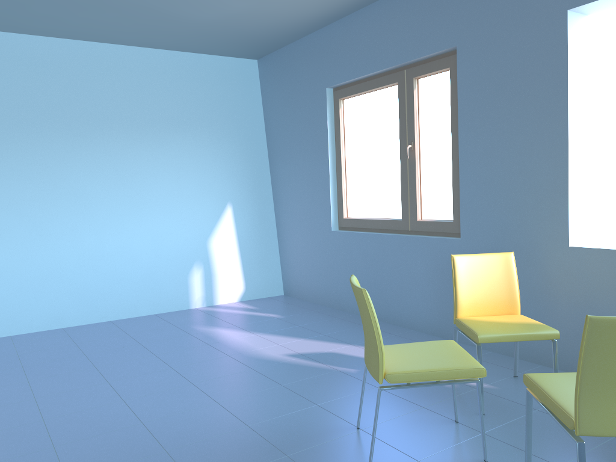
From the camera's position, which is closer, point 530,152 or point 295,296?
point 530,152

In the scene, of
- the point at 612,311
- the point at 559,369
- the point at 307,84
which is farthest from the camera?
the point at 307,84

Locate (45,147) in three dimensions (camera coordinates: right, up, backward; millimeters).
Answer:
(-2222, 710, -4515)

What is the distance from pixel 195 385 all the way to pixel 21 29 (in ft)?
11.0

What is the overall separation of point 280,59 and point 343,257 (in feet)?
6.97

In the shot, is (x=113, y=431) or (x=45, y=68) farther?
(x=45, y=68)

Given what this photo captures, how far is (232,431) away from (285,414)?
284 millimetres

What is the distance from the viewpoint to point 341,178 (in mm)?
4702

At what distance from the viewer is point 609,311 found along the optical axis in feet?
9.10

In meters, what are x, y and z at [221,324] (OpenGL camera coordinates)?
(-0.72, -0.78, -4.44)

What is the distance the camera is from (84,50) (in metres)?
4.76

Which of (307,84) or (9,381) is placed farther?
(307,84)

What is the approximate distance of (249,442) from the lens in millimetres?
2314

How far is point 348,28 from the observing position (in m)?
4.39

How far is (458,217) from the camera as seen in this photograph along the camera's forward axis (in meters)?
3.64

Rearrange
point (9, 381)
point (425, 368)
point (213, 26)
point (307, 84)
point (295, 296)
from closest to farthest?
point (425, 368) < point (9, 381) < point (213, 26) < point (307, 84) < point (295, 296)

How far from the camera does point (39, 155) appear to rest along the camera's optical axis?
448 cm

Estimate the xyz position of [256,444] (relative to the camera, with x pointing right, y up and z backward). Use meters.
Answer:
(-0.22, -0.92, -2.29)

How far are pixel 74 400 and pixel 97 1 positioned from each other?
9.01ft

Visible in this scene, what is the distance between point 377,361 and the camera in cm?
204

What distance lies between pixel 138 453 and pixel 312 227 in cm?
307

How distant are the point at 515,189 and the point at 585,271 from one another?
62cm

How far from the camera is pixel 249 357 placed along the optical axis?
351 centimetres
